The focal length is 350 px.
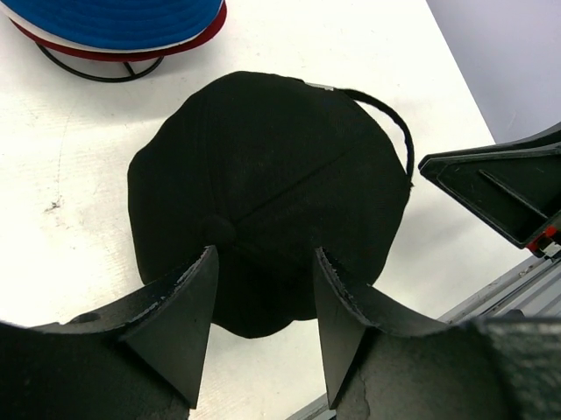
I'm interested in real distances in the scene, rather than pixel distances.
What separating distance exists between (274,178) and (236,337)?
26.0 centimetres

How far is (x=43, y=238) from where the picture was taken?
31.9cm

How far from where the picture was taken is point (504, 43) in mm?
635

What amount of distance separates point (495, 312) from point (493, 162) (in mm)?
415

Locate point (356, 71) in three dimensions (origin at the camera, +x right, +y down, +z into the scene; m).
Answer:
(0.122, -0.225, 0.541)

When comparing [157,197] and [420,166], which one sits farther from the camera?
[420,166]

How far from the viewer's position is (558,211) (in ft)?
0.685

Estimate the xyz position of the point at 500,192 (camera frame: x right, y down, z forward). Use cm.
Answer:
(14.5, -1.4, 22.3)

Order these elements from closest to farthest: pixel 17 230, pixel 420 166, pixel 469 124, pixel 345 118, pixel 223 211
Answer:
pixel 223 211, pixel 345 118, pixel 420 166, pixel 17 230, pixel 469 124

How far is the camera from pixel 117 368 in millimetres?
58

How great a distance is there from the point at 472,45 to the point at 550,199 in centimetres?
61.1

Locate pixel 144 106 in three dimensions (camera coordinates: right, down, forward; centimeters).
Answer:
(-15.3, -12.3, 39.0)

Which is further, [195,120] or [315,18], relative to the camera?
[315,18]

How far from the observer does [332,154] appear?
16.2 centimetres

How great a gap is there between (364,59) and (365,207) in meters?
0.466

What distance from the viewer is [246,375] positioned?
360mm

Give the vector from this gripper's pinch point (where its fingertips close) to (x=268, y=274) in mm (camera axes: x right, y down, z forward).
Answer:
(0, 12, 16)

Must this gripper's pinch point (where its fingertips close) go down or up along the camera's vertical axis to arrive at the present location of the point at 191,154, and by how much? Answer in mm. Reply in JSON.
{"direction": "up", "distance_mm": 46}

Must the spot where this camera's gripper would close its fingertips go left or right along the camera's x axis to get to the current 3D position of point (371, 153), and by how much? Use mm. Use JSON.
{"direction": "right", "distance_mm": 51}

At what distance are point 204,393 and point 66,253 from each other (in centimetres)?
19.1

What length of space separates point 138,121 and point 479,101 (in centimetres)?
66.5

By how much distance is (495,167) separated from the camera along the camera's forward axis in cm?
22.0

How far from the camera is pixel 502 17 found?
0.625 metres

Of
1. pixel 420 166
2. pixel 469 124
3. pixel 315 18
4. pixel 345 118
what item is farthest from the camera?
pixel 469 124

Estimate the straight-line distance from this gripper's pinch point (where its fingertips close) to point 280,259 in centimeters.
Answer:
1.4

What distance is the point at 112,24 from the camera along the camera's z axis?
0.263m

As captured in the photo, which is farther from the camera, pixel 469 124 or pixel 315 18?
pixel 469 124
